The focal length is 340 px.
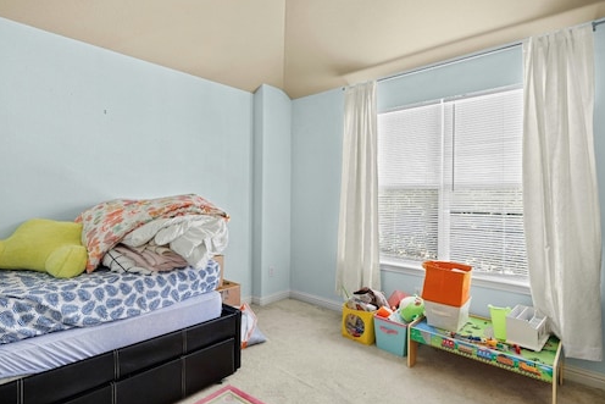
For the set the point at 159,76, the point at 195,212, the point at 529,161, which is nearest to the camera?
the point at 195,212

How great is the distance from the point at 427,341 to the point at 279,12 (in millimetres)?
2890

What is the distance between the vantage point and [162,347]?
5.93 ft

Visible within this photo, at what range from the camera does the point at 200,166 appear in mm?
3255

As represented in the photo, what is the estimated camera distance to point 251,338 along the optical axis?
2.61 meters

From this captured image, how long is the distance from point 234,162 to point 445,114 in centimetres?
205

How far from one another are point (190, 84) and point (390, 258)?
8.18 ft

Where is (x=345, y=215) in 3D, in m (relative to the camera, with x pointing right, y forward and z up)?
(0.42, 3.33, -0.13)

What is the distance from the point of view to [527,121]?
233 centimetres

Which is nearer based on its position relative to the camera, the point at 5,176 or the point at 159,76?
the point at 5,176

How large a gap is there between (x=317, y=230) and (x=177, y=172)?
158cm

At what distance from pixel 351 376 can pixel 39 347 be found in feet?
5.83

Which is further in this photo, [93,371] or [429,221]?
[429,221]

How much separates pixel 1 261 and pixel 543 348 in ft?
10.7

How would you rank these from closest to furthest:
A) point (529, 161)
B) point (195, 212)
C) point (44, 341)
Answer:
point (44, 341) → point (195, 212) → point (529, 161)

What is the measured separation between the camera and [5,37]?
6.96ft

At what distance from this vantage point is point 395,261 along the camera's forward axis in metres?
3.17

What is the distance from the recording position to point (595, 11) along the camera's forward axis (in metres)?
2.12

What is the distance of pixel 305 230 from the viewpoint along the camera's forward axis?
3829 millimetres

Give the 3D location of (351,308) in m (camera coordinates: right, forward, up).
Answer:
(0.40, 2.82, -0.88)

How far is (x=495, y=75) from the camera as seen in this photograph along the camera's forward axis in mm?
2593

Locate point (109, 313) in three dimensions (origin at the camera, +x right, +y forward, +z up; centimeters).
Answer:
(-96, 163, -55)

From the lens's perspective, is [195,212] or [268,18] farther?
[268,18]
